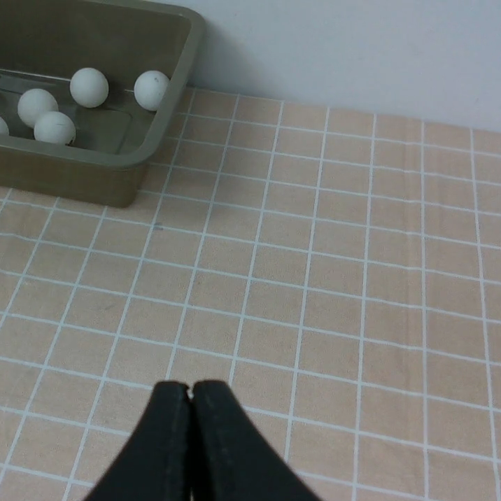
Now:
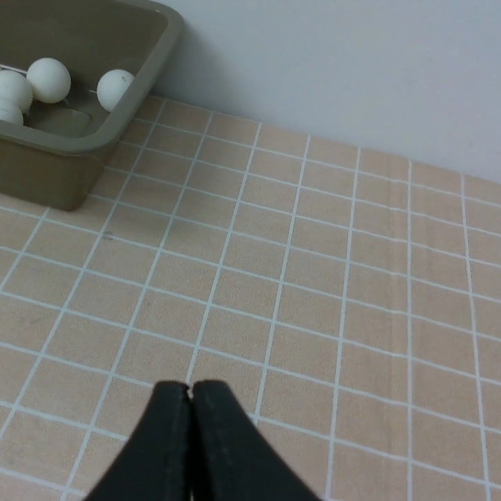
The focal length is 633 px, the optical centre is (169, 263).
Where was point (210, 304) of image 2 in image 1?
[251, 277]
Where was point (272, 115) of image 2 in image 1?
[293, 93]
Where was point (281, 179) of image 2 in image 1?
[305, 154]
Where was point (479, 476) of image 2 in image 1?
[484, 402]
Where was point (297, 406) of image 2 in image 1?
[329, 358]
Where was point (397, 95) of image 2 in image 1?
[405, 66]
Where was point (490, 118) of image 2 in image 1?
[492, 78]
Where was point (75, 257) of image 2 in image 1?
[133, 248]
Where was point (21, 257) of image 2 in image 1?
[90, 253]
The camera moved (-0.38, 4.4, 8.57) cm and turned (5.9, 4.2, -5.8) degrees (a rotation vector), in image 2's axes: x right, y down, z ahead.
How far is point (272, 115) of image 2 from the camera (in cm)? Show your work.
In image 1: (293, 93)
Lens distortion: small
Corrected for the turn = (293, 93) rotated by (-5.9, -4.2, 5.8) degrees = (256, 173)
Parallax in y = 173 - 115 = 58 px
Pixels from centre = 173 - 263 = -90 px
Depth = (focal length * move down - pixels from centre * move ahead) / parallax = (633 * 4.4 - (-90) * 8.57) / 58 = (2785.2 - (-771.3)) / 58 = 3556.5 / 58 = 61.3 cm
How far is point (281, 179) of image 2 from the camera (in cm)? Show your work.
In image 1: (305, 154)
Lens distortion: small
Corrected for the turn = (305, 154) rotated by (-5.9, -4.2, 5.8) degrees = (263, 233)
Parallax in y = 233 - 179 = 54 px
Pixels from centre = 233 - 263 = -30 px
Depth = (focal length * move down - pixels from centre * move ahead) / parallax = (633 * 4.4 - (-30) * 8.57) / 54 = (2785.2 - (-257.1)) / 54 = 3042.3 / 54 = 56.3 cm
